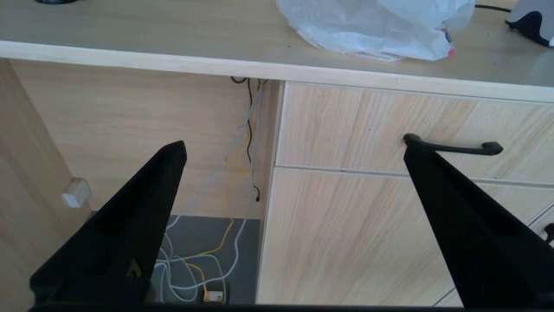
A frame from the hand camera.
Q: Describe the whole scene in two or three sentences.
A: A pale wood-grain desk with built-in storage is seen between two black gripper fingers. A crumpled white plastic bag rests on top, and the storage below has dark handles. In the open space on the left, white, yellow and black cables hang down, and some lie tangled on the grey floor.
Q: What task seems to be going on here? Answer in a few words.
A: Unclear, perhaps approaching a drawer
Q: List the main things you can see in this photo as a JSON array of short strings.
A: ["desk top", "white plastic bag", "drawer", "cabinet door", "black handles", "cables", "small white box on side panel", "gripper fingers"]
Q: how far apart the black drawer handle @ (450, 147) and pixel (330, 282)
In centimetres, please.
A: 41.5 centimeters.
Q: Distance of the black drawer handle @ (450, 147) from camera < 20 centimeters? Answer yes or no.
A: No.
